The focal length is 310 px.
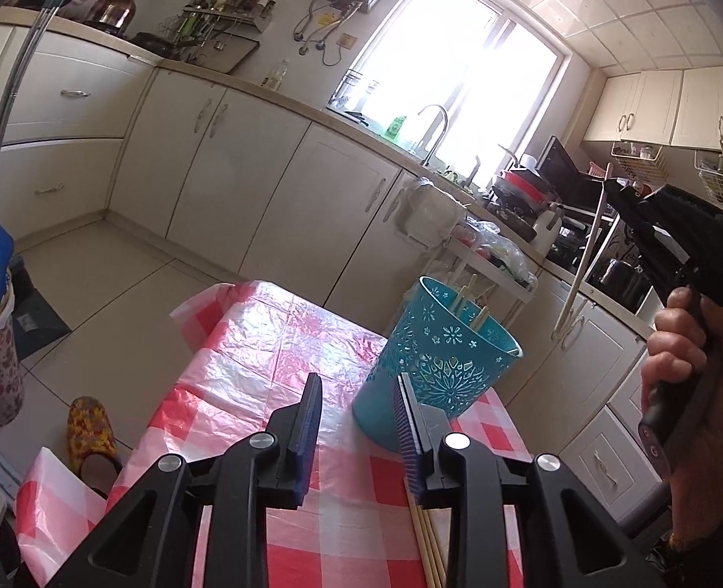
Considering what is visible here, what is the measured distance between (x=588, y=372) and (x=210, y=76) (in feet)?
5.626

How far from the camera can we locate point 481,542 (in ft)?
0.138

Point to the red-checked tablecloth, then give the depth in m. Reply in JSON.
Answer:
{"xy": [278, 349], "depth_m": 0.346}

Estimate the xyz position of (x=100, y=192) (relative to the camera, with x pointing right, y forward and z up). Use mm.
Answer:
(-1118, 919, 450)

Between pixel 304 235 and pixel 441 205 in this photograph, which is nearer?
pixel 441 205

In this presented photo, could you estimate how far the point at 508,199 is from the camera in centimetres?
139.0

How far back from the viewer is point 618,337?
720mm

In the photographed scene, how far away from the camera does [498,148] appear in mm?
1542

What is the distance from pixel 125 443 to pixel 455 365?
663 millimetres

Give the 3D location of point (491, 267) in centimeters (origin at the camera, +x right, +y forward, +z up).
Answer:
(41.4, 92.6, 8.6)

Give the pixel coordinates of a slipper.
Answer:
[89,440]

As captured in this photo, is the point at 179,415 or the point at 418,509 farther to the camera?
the point at 418,509

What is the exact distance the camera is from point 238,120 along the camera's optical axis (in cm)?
95.5

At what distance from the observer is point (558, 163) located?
4.363 ft

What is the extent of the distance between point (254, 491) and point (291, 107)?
1.174m

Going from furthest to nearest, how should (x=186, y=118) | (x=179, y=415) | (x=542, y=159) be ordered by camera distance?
(x=542, y=159)
(x=186, y=118)
(x=179, y=415)

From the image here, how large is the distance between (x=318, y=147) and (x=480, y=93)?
1.215m

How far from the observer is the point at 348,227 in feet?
3.740

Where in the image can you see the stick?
(578,274)

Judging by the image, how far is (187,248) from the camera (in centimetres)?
113.8

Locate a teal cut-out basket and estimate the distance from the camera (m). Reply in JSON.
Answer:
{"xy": [438, 375], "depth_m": 0.256}
